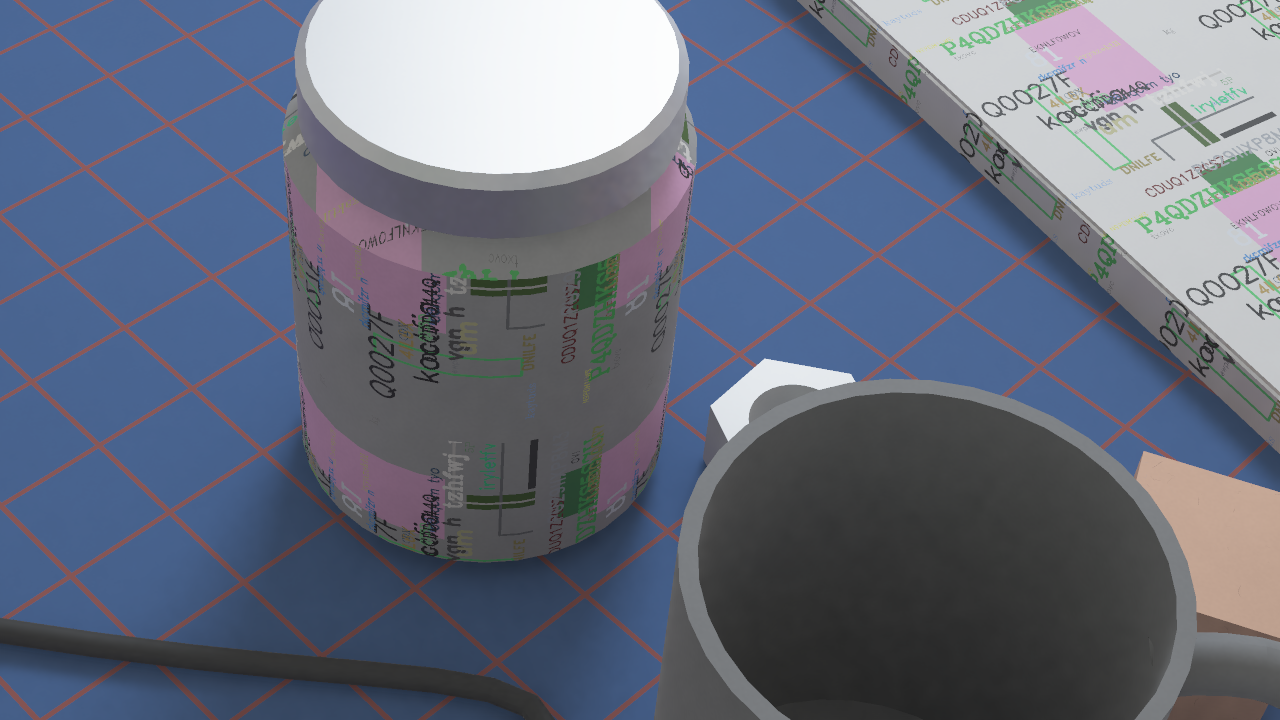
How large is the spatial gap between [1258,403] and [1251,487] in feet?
0.192

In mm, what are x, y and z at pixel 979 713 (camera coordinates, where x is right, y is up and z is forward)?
(63, -66, 395)

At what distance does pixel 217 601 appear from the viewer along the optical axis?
0.418 m

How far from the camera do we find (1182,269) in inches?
19.02

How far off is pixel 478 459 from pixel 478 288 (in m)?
0.046

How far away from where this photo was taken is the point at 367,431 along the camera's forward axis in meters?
0.402

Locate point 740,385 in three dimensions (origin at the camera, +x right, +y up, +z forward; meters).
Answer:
(0.021, -0.005, 0.444)

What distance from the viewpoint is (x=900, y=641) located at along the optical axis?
39.2 centimetres

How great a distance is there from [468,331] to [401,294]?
0.013 m

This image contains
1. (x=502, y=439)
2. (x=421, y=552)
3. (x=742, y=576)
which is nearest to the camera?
(x=742, y=576)

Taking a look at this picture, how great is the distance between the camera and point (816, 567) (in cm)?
37.5

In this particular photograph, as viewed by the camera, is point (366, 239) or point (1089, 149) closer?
point (366, 239)

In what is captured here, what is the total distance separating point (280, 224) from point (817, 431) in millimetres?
189

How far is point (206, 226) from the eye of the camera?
0.489 meters

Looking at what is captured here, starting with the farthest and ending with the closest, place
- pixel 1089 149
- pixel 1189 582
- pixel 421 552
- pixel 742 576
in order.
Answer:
pixel 1089 149 → pixel 421 552 → pixel 742 576 → pixel 1189 582

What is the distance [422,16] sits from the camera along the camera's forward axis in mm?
379

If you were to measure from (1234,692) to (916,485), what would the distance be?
6.3 centimetres

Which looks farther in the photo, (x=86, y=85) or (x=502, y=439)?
(x=86, y=85)

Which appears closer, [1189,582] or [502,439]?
[1189,582]

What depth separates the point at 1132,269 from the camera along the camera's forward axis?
1.591 feet

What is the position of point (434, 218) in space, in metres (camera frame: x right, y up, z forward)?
(-0.035, 0.024, 0.358)

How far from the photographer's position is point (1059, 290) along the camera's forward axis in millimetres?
495
